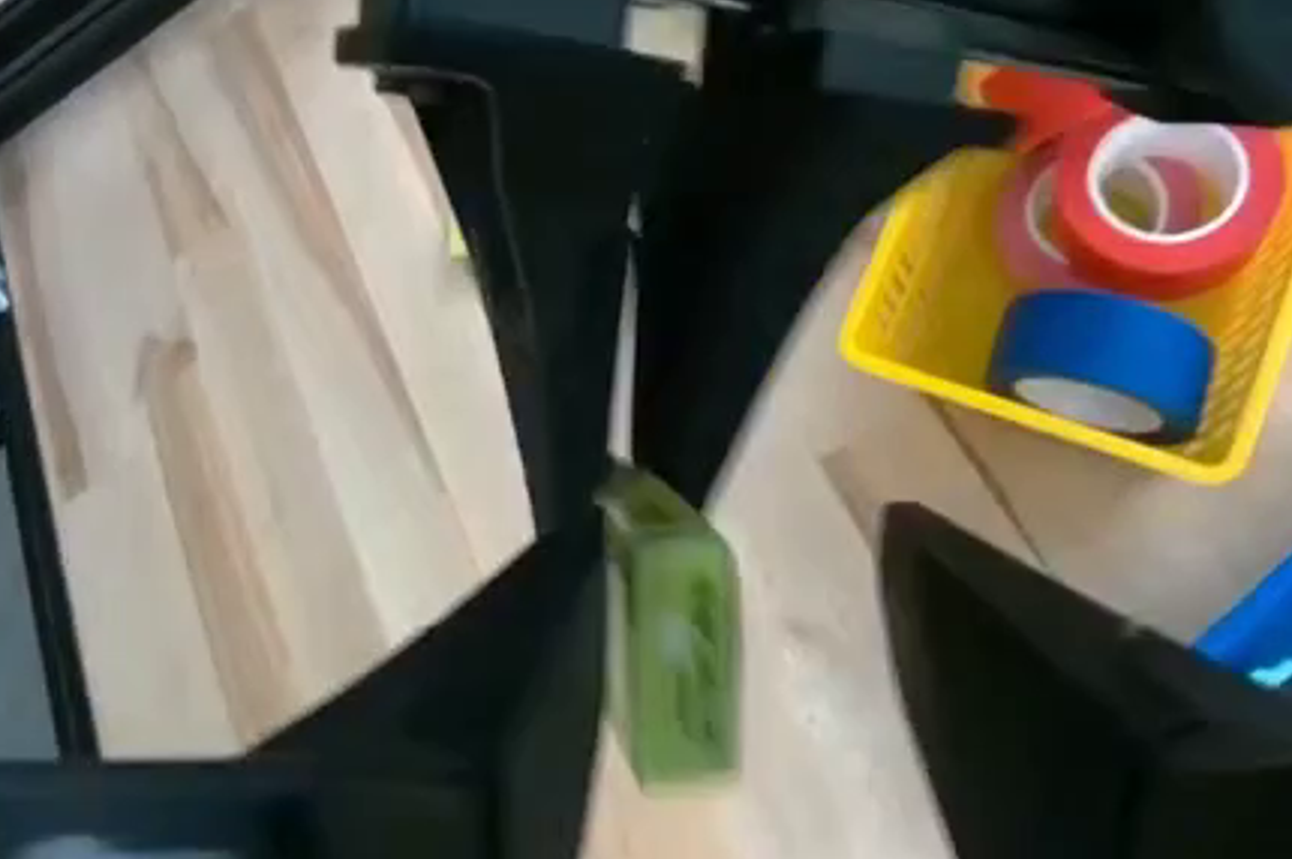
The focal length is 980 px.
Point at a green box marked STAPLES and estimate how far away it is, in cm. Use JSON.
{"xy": [674, 596], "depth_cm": 10.8}
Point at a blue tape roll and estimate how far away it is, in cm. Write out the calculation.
Position in the image: (1104, 361)
Opposite edges: (1002, 329), (1206, 391)
Apparent size = √((1206 - 1002)² + (391 - 329)²) = 213 px
True size ≈ 5.6 cm
Distance from the camera = focal length · true size / apparent size = 980 · 5.6 / 213 = 25.8 cm
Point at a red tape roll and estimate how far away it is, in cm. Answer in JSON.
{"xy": [1170, 262], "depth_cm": 27.5}
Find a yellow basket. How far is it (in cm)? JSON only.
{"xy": [935, 292], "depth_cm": 33.0}
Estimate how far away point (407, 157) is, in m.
0.452
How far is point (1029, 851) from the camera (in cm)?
7.4
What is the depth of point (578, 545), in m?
0.093
